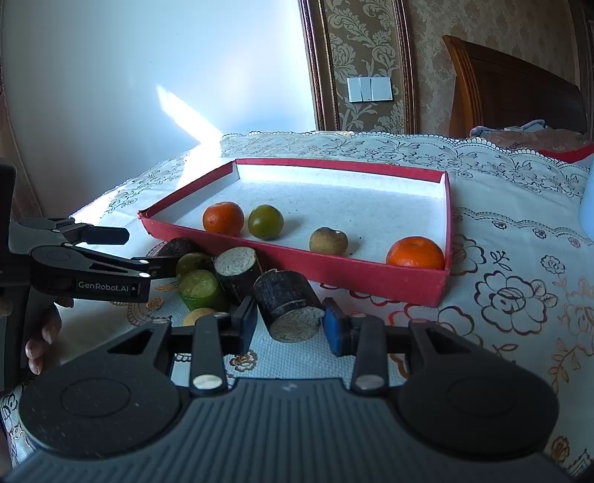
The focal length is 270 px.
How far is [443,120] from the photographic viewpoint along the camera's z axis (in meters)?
1.002

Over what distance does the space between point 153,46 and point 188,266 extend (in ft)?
3.008

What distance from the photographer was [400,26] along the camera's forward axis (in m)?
0.742

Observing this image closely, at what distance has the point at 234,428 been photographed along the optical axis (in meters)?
0.042

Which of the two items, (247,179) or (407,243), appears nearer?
(407,243)

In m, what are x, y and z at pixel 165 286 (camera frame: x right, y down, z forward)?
(-0.113, 0.047, 0.235)

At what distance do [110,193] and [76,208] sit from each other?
591 millimetres

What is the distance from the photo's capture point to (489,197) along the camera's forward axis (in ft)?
0.925

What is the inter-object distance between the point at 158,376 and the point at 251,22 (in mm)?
1002

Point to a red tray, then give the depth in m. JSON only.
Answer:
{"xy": [344, 268], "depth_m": 0.186}

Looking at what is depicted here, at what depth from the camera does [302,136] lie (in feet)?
2.143

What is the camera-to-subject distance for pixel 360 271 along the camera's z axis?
7.12 inches

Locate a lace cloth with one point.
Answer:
(512, 297)

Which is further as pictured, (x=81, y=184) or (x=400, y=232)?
(x=81, y=184)

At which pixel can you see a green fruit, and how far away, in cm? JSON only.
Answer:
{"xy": [265, 220], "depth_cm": 25.7}

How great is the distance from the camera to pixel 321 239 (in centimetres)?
21.6

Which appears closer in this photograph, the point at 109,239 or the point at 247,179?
the point at 109,239

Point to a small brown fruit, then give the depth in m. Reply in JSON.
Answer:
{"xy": [328, 240], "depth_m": 0.214}

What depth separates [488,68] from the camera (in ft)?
2.708

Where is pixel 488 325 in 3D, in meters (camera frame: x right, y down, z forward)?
(0.134, 0.061, 0.144)

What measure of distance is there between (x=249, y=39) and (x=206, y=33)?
0.502ft
